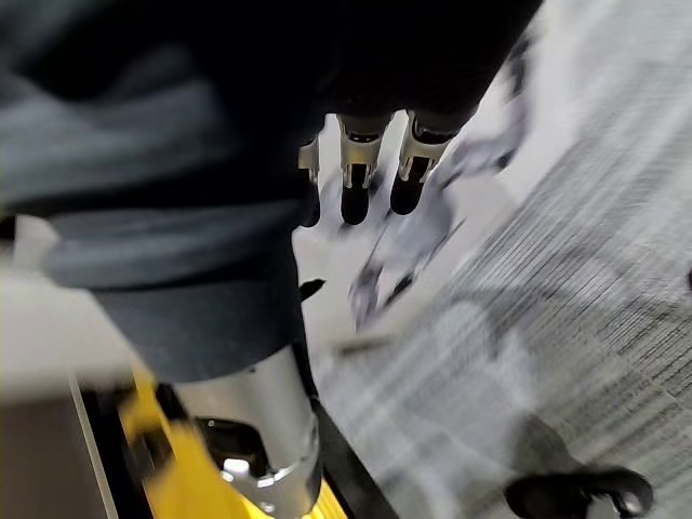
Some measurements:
Length of the straight line joining the spot at pixel (x=345, y=112) and the spot at pixel (x=598, y=493)? Give it in centimetres.
61.2 centimeters.
Work out how far the spot at pixel (x=470, y=330) is from the camera's viewpoint. Give it in centimetres.
55.9 centimeters.
What's the distance from my viewpoint to the spot at pixel (x=29, y=244)? Give it in centimetres.
13.2 centimeters.
Which would the camera see as farther away: the spot at pixel (x=20, y=245) or the spot at pixel (x=504, y=457)?
The spot at pixel (x=504, y=457).
From where this photo was taken, how far away is the spot at pixel (x=573, y=389)? Give it in centimetres.
47.1 centimeters.
